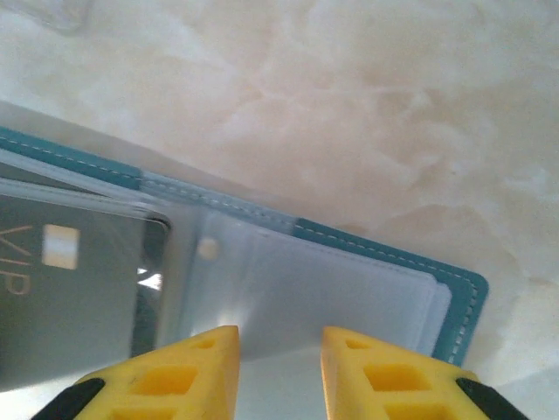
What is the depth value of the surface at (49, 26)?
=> roughly 96 millimetres
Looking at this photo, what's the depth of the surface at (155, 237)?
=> roughly 89 millimetres
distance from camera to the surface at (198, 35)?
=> roughly 96 millimetres
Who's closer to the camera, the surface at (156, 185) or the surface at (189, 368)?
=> the surface at (189, 368)
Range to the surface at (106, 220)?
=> roughly 88 millimetres
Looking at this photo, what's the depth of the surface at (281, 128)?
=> roughly 98 millimetres
